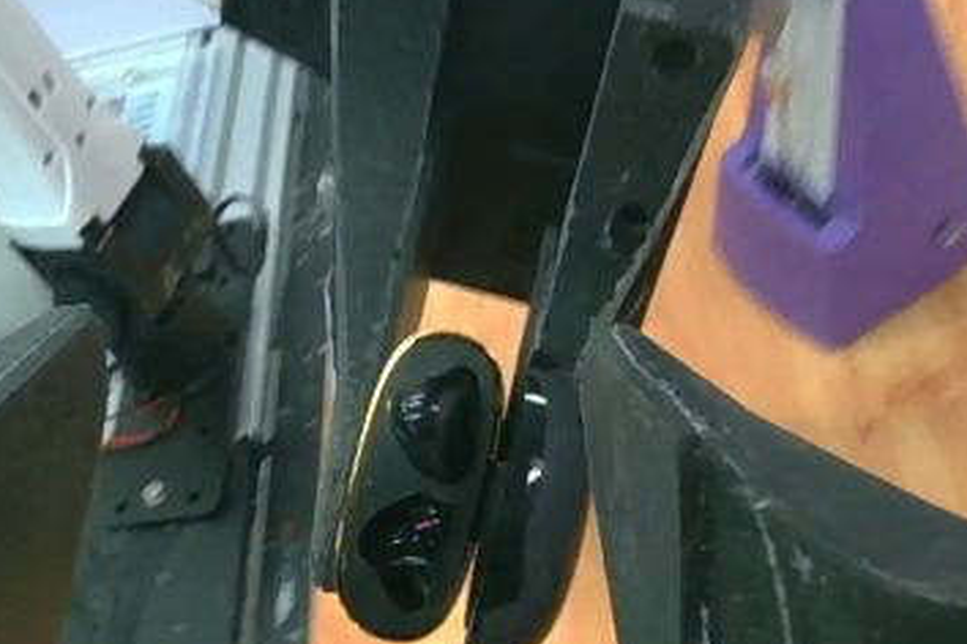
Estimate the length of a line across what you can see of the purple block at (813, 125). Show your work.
Real size ≈ 10.2 cm
Edge pixels: (731, 151), (953, 83)
Apparent size = √((953 - 731)² + (151 - 83)²) = 232 px
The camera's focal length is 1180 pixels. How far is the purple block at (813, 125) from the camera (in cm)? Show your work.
Depth = focal length · real size / apparent size = 1180 · 10.2 / 232 = 51.9 cm
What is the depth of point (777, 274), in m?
0.554
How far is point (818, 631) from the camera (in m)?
0.070
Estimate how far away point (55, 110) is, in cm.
51.4
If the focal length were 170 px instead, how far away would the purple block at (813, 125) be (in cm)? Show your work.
Depth = focal length · real size / apparent size = 170 · 10.2 / 232 = 7.5 cm
